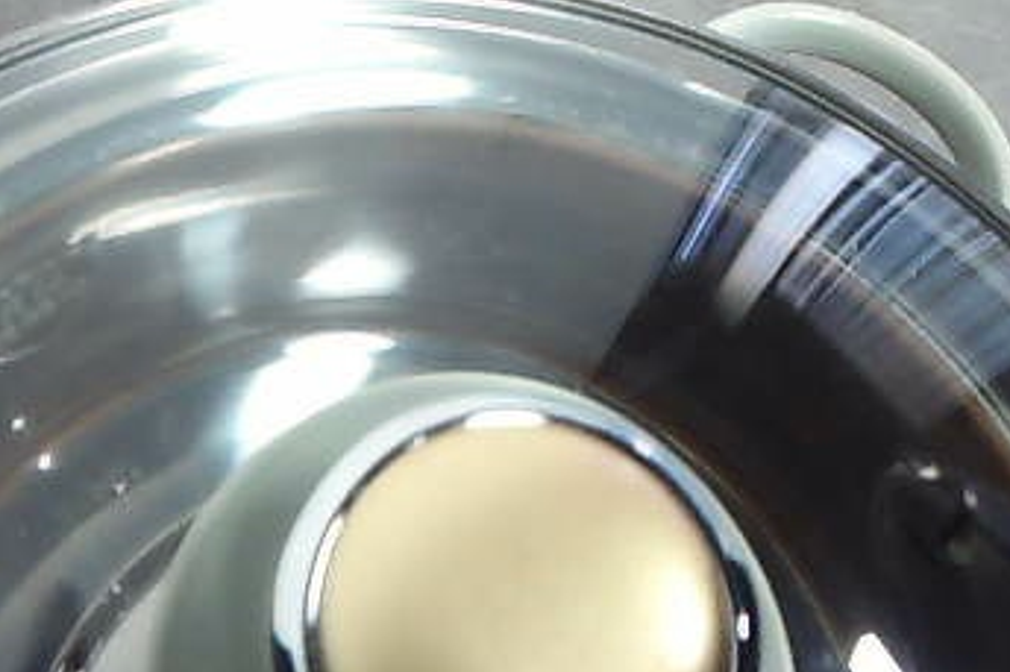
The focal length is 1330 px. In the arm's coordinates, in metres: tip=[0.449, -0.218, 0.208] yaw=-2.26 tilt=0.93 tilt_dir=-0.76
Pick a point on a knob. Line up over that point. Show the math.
Knob: at (480, 635)
Where the gripper would land: (434, 502)
Error right in the picture: about 0.004 m
Error up in the picture: about -0.014 m
Picture right, in the arm's axes = (cos(yaw), sin(yaw)) = (cos(-2.26), sin(-2.26)) = (-0.636, -0.772)
Picture up, in the arm's axes = (-sin(yaw), cos(yaw)) = (0.772, -0.636)
Move = error right * picture right + error up * picture up = 0.004 * (-0.636, -0.772) + (-0.014) * (0.772, -0.636) = (-0.013, 0.006) m
Target = tip + move = (0.449, -0.218) + (-0.013, 0.006) = (0.436, -0.212) m
Length of the move = sqrt((-0.013)^2 + 0.006^2) = 0.014 m
Lined up before moving (within 0.02 m)? 0.014 < 0.02, so yes
